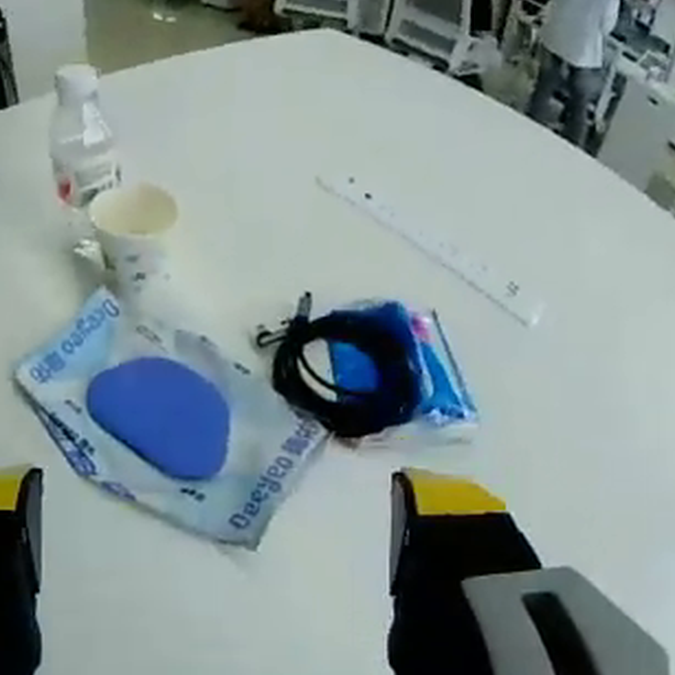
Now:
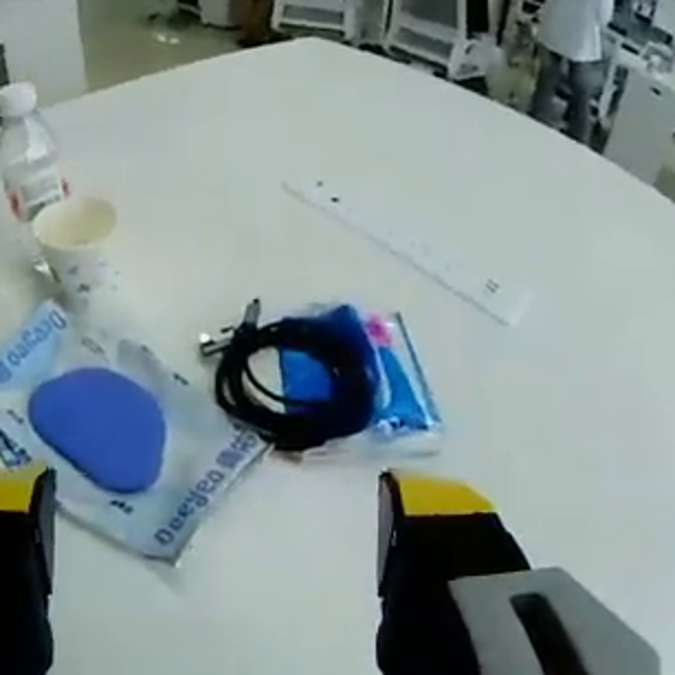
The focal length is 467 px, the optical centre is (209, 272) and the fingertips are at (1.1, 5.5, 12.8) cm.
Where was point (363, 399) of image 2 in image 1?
[408, 390]
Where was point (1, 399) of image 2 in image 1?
[55, 388]
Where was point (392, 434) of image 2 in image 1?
[437, 422]
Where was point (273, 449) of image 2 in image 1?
[334, 436]
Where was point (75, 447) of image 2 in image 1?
[138, 437]
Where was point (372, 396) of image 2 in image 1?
[417, 387]
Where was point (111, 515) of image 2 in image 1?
[182, 502]
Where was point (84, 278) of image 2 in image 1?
[142, 267]
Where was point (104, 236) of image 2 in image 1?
[166, 227]
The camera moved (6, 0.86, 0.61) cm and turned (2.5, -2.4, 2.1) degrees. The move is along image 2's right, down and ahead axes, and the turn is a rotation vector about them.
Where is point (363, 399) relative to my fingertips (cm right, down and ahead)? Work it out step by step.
Match in image 1: (408, 390)
Lens distortion: too large to triangulate
Estimated depth ≈ 30.5 cm
Right of the camera ≈ 10.7 cm
Down from the camera ≈ 8.9 cm
Offset = (right, down, depth) - fingertips = (10.7, 8.9, 30.5) - (1.1, 5.5, 12.8) = (9.6, 3.4, 17.7) cm
Between the fingers? no
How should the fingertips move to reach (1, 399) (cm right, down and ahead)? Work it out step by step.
Match in image 1: (55, 388)
Lens distortion: too large to triangulate
Estimated depth ≈ 31.2 cm
Right of the camera ≈ -15.5 cm
Down from the camera ≈ 9.4 cm
Offset = (right, down, depth) - fingertips = (-15.5, 9.4, 31.2) - (1.1, 5.5, 12.8) = (-16.6, 3.9, 18.4) cm
Between the fingers? no
